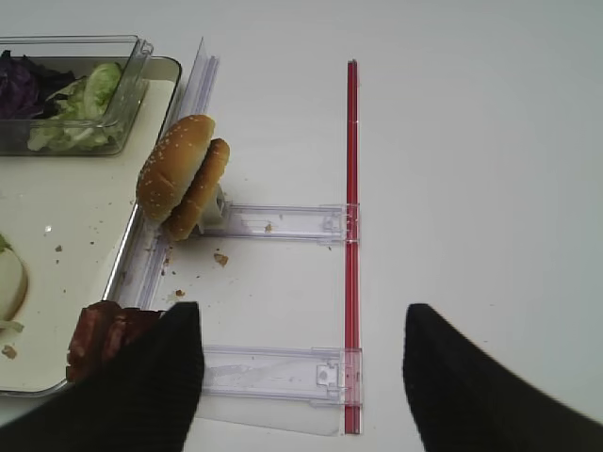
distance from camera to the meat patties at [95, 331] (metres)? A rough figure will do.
0.30 m

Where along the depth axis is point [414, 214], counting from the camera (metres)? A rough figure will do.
0.38 m

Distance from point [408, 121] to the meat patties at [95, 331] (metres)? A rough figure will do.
0.31 m

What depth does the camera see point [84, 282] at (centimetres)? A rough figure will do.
38 cm

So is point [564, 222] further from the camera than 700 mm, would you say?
No

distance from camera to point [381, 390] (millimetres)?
315 mm

